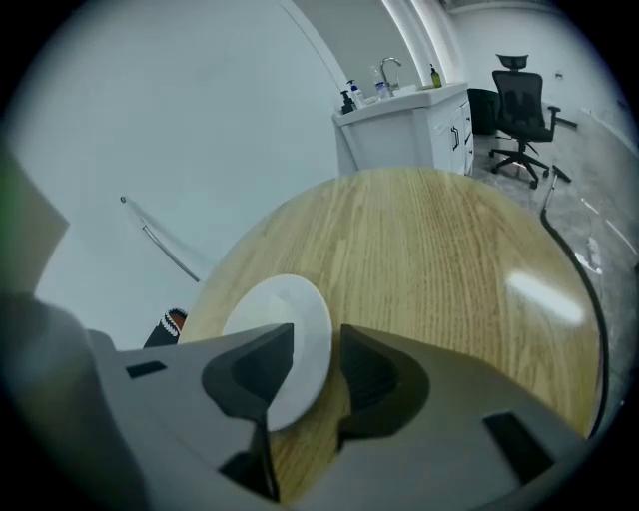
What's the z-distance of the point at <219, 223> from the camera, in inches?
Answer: The point at <219, 223> sits about 23.8 in away.
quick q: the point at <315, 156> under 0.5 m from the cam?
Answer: Nope.
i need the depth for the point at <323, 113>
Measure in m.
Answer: Estimated at 0.604 m.
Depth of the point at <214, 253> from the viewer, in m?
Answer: About 0.642 m from the camera.
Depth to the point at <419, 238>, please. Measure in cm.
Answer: About 11.8 cm from the camera.
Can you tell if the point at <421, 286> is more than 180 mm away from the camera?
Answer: Nope.
